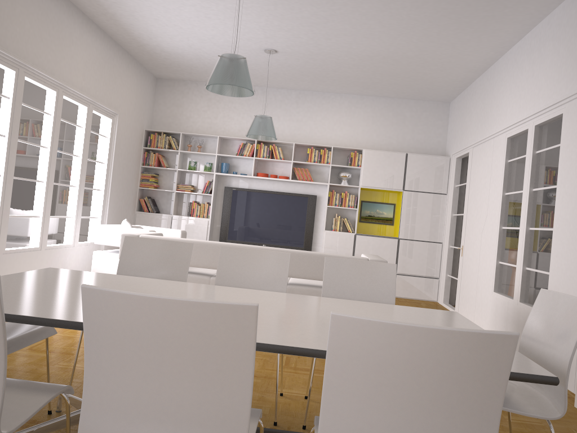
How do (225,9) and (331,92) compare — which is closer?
(225,9)

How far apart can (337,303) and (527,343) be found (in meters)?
0.94

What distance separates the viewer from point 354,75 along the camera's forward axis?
789 centimetres

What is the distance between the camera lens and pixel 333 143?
29.6 feet

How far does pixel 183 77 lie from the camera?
9.02 metres

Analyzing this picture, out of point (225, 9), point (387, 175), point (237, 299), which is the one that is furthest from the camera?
point (387, 175)

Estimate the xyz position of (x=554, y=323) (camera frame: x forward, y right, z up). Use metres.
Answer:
(2.28, 1.21, -0.54)

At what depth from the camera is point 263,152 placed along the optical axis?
877 cm

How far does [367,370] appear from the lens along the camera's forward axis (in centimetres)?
129

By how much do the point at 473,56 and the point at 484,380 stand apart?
20.0 ft

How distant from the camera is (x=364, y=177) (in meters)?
8.59

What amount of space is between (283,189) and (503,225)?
13.3 ft

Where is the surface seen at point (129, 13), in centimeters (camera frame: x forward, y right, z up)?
(623, -198, 240)

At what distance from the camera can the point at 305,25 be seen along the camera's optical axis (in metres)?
6.06

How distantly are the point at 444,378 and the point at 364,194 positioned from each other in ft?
25.2

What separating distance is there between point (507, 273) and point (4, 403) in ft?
17.4

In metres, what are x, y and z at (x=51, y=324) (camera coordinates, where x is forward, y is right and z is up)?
(1.75, -0.83, -0.41)

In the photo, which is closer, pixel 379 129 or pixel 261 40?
pixel 261 40

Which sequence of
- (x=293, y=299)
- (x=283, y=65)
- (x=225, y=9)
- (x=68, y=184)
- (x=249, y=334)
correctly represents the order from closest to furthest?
1. (x=249, y=334)
2. (x=293, y=299)
3. (x=225, y=9)
4. (x=68, y=184)
5. (x=283, y=65)

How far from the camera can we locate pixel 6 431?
1.46m

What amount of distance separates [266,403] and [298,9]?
4258 millimetres

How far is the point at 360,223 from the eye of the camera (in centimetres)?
887

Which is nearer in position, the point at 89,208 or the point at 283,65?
the point at 89,208
